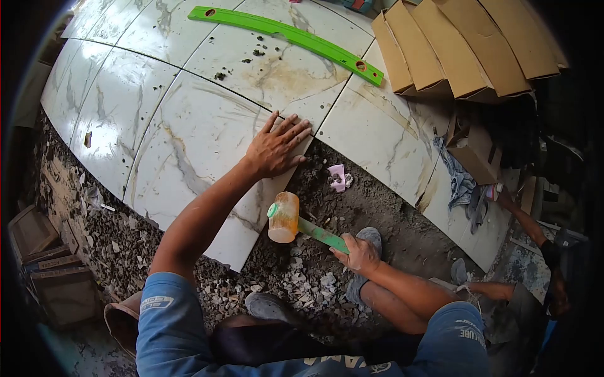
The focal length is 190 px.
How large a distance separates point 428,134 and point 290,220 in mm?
526

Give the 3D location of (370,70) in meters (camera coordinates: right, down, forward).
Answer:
(0.187, -0.334, 0.430)

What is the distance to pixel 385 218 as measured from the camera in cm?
56.8

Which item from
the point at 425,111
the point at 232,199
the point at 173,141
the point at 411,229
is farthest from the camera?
the point at 411,229

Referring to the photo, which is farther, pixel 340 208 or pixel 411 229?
pixel 411 229

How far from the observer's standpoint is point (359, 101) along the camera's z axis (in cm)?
45.4

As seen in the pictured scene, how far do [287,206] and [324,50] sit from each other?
1.319 ft

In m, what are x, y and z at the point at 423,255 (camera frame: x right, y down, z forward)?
(0.507, 0.262, 0.662)

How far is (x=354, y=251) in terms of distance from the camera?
1.334ft

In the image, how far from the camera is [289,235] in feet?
1.091

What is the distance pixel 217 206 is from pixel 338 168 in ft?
1.057

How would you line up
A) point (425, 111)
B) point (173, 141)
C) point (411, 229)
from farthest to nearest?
point (411, 229)
point (425, 111)
point (173, 141)

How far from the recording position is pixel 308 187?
1.577 ft

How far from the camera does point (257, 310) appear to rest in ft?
1.635

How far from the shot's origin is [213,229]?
32.3 centimetres

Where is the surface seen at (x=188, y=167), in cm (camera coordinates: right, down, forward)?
(-27.0, -5.9, 40.0)

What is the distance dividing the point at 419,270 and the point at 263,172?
0.741 metres

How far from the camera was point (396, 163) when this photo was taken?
503 mm

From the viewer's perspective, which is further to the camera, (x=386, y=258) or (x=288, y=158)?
(x=386, y=258)

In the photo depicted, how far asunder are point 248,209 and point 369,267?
315 mm

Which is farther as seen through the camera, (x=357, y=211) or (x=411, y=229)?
(x=411, y=229)

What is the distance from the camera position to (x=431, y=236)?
63.2 cm

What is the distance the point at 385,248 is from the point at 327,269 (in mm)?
213
